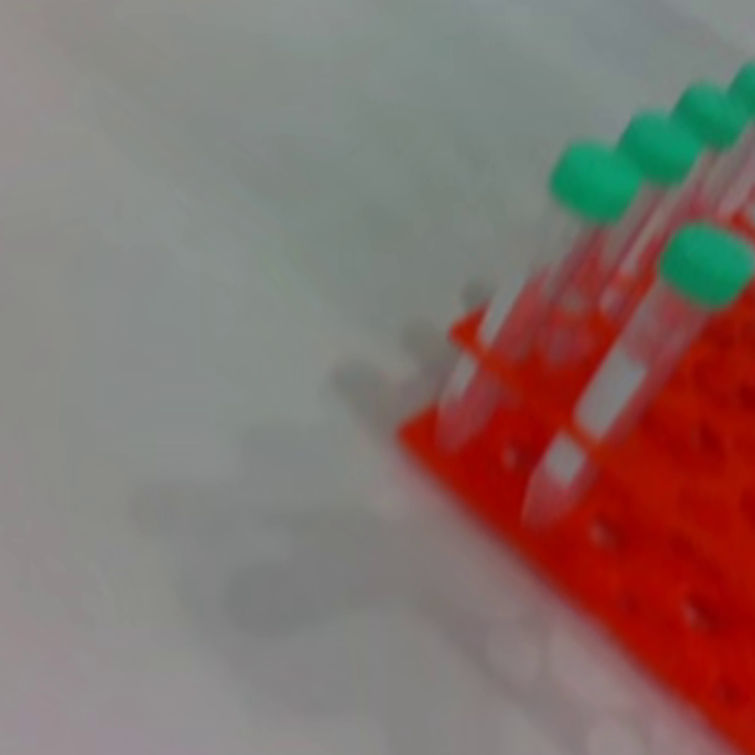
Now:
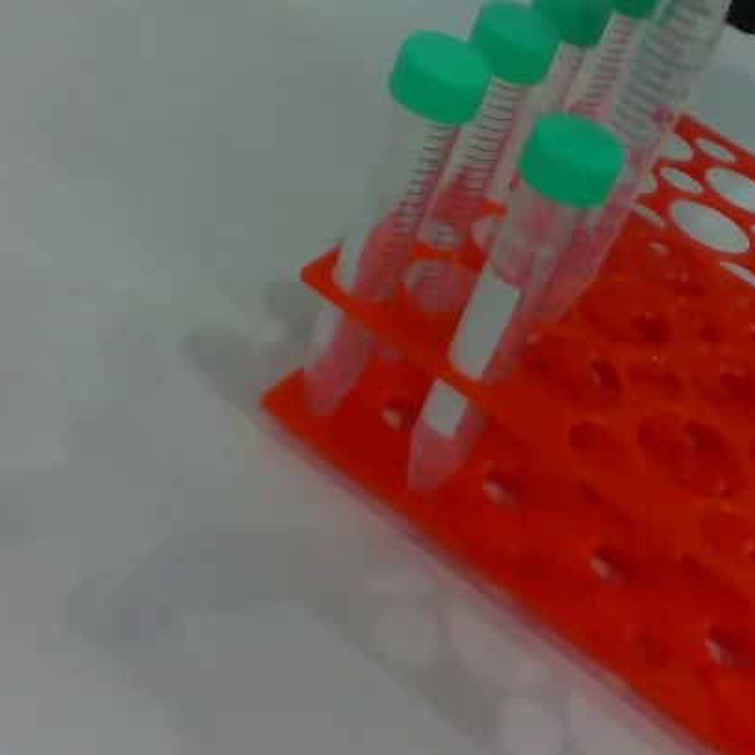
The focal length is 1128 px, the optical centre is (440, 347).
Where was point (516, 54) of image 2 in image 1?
[658, 156]
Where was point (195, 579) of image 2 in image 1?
[338, 585]
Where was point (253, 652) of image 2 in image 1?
[383, 654]
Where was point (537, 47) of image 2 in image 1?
[679, 159]
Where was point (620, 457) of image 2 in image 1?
[719, 518]
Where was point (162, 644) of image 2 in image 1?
[309, 639]
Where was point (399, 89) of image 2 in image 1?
[556, 188]
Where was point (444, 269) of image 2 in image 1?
[573, 333]
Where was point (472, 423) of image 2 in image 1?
[587, 474]
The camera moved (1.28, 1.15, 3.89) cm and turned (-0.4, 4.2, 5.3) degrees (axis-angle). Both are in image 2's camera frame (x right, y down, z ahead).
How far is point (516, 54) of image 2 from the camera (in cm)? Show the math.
Match in image 1: (658, 156)
Lens distortion: small
With the camera's turn undone = (658, 156) rotated by (0.4, -4.2, -5.3) degrees = (555, 135)
Disparity in y = 135 - 54 = 81 px
Pixels from centre = 135 - 347 = -212 px
Depth = (focal length * move down - pixels from centre * move ahead) / disparity = (1128 * 1.15 - (-212) * 3.89) / 81 = (1297.2 - (-824.68)) / 81 = 2121.88 / 81 = 26.2 cm
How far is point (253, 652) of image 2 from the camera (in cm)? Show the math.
Match in image 1: (383, 654)
Lens distortion: small
With the camera's turn undone = (383, 654) rotated by (0.4, -4.2, -5.3) degrees = (328, 655)
Disparity in x = 328 - 253 = 75 px
Pixels from centre = 328 - 440 = -112 px
Depth = (focal length * move right - pixels from centre * move ahead) / disparity = (1128 * 1.28 - (-112) * 3.89) / 75 = (1443.84 - (-435.68)) / 75 = 1879.52 / 75 = 25.1 cm
